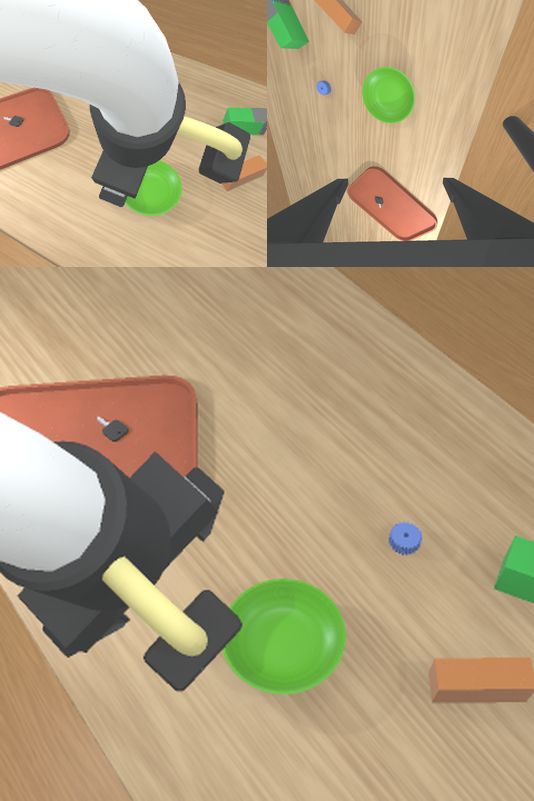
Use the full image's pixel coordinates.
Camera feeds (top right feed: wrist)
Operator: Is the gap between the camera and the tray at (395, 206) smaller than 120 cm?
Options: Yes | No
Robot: Yes
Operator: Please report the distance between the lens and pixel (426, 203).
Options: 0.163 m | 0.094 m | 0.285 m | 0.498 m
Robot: 0.498 m
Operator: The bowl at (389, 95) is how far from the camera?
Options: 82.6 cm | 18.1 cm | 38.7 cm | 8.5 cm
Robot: 38.7 cm
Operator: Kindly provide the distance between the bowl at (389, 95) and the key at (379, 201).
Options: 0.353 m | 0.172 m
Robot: 0.353 m
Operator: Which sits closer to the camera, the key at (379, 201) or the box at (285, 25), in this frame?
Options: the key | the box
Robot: the box
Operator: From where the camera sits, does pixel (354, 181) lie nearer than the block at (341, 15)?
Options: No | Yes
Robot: No
